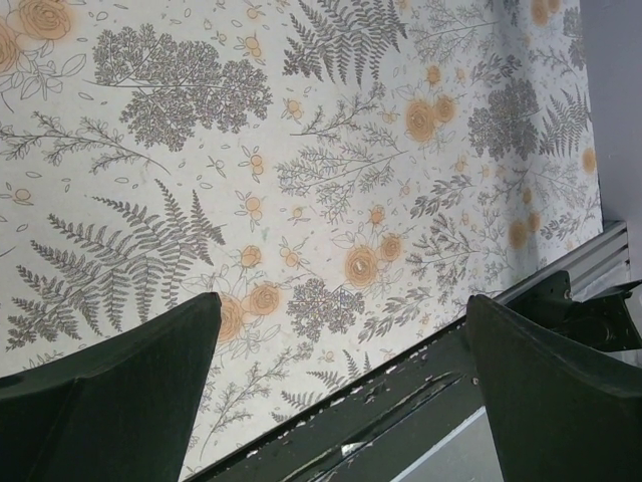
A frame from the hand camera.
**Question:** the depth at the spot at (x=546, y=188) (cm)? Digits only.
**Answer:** 58.9

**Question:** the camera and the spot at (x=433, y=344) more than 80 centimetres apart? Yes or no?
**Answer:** no

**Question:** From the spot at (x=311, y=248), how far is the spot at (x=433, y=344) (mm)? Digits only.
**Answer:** 197

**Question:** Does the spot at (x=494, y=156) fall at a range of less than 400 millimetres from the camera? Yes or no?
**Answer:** no

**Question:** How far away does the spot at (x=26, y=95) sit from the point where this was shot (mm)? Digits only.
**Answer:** 286

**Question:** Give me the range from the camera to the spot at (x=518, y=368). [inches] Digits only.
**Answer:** 4.0

